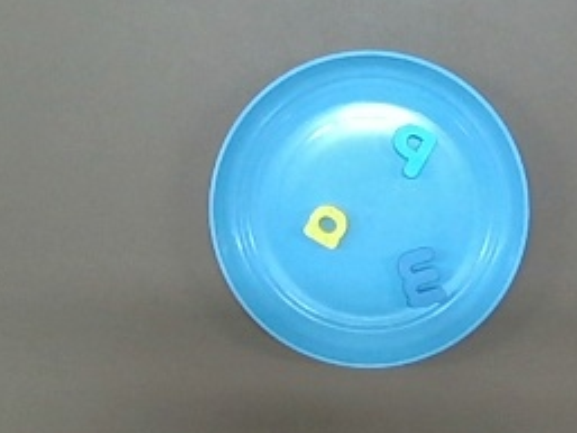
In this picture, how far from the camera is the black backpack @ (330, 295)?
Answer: Black backpack not found
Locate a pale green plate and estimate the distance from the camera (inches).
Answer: Not found
